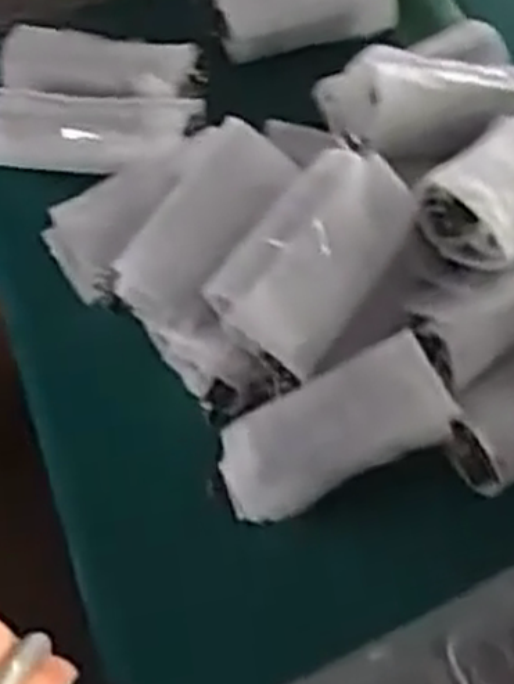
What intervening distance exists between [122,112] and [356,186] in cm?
18.4

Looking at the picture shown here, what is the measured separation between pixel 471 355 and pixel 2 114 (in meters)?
0.32

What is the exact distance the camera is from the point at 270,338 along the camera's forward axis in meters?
0.53

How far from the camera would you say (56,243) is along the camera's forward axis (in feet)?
2.01

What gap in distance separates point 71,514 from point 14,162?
21.9 centimetres

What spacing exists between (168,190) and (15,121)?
0.12 meters

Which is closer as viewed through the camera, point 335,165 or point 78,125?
point 335,165

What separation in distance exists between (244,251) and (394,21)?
0.27 meters

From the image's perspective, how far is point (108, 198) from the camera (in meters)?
0.62

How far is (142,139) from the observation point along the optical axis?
0.65 m

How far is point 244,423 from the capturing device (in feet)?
1.79

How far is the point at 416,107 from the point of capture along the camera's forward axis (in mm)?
608

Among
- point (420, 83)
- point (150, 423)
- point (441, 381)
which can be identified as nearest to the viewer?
point (441, 381)

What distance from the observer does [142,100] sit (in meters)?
0.65

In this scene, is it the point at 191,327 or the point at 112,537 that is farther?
the point at 112,537

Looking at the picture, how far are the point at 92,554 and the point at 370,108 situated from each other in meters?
0.32

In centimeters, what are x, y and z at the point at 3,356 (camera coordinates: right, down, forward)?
(-24.7, 1.2, 107.9)

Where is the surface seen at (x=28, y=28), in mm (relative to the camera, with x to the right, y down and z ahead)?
(-153, -207, 696)

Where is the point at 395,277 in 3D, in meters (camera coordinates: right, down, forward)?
(0.075, -0.035, 0.586)

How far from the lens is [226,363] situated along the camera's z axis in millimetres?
569

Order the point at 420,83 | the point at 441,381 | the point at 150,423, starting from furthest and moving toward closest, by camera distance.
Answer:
the point at 150,423 > the point at 420,83 > the point at 441,381

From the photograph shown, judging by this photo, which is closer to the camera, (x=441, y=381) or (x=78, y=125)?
(x=441, y=381)

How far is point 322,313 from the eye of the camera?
538 mm
